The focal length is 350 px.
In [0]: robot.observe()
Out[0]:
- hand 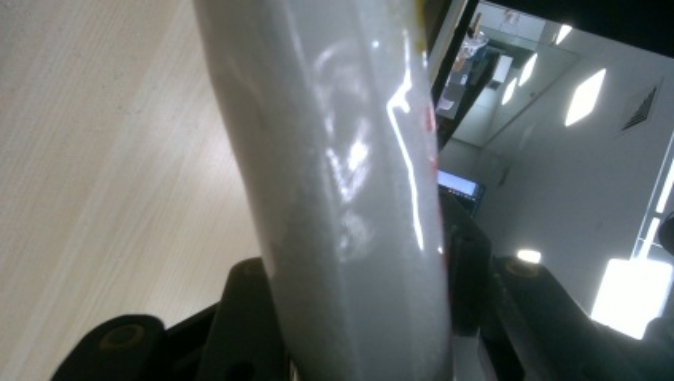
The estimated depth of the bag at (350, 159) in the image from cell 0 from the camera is 5 cm.
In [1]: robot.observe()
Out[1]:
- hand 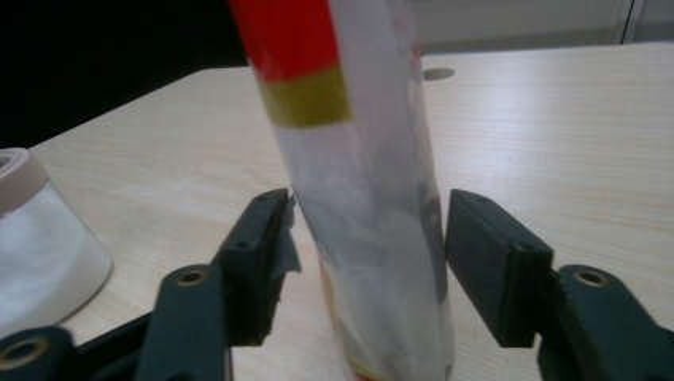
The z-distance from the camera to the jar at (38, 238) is 20 cm.
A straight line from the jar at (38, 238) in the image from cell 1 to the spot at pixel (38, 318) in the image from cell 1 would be 5 cm long.
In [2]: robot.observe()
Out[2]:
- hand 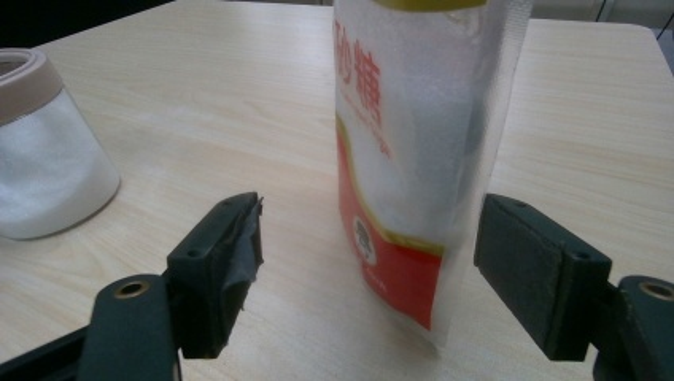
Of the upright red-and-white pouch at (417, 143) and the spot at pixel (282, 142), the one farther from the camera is the spot at pixel (282, 142).
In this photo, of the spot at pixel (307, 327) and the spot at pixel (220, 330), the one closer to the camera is the spot at pixel (220, 330).
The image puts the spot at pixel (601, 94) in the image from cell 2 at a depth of 31 cm.
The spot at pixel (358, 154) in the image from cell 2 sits 12 cm from the camera.
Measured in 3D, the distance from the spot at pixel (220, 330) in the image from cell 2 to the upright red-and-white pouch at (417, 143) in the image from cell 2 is 6 cm.
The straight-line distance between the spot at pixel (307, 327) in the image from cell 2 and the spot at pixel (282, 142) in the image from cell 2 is 16 cm.
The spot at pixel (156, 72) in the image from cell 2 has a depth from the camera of 42 cm.
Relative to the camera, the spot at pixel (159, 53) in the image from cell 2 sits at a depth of 47 cm.
